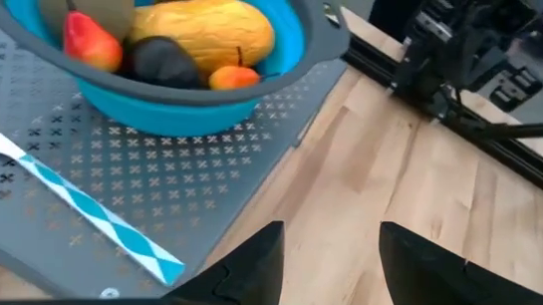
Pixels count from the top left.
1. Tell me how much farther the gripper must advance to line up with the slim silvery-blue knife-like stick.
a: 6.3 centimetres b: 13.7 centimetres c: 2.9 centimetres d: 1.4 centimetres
a: 6.3 centimetres
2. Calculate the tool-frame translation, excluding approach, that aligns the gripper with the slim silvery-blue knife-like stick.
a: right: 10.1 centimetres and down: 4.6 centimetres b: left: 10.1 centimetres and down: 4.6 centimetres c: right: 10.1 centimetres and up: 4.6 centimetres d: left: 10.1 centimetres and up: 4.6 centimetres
b: left: 10.1 centimetres and down: 4.6 centimetres
